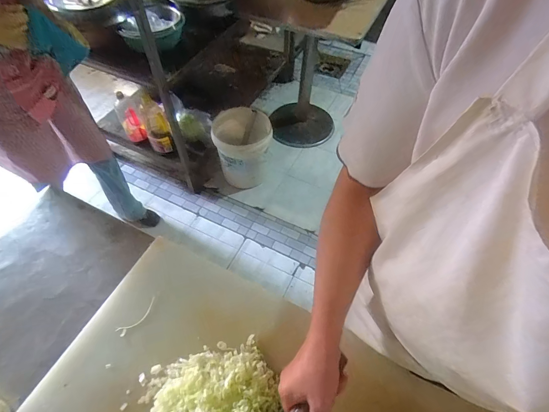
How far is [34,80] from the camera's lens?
90.9 centimetres

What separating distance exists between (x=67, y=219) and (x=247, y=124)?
1.106m

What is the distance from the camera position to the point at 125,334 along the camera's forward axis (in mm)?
509

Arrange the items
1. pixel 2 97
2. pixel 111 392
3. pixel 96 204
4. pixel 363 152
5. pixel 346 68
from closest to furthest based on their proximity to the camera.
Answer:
pixel 363 152 < pixel 111 392 < pixel 2 97 < pixel 96 204 < pixel 346 68

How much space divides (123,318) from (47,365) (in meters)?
0.138

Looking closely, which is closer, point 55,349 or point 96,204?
point 55,349

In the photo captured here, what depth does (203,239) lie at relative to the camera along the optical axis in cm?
150.4

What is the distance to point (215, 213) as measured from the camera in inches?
61.66

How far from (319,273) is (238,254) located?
1.085 m

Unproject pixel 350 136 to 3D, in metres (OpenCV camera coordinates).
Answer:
(0.088, -0.081, 0.365)

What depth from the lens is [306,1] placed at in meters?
1.246

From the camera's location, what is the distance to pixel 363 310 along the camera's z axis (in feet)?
1.590

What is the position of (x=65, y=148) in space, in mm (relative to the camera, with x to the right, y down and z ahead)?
(-802, -221, 1134)

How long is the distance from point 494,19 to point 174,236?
147.9 centimetres

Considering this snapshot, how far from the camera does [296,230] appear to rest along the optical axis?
1.540 meters

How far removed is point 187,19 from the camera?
4.029 feet

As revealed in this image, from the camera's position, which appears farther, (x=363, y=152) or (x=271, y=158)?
(x=271, y=158)

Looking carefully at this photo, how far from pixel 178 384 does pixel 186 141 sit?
134.3 centimetres

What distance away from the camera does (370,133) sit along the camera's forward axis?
1.096 ft

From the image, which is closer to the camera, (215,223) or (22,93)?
(22,93)

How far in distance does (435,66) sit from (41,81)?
1.127 meters

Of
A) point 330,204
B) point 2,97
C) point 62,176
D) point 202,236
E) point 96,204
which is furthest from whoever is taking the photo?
point 96,204

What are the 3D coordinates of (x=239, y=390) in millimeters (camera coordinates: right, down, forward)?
(-53, 273, 438)
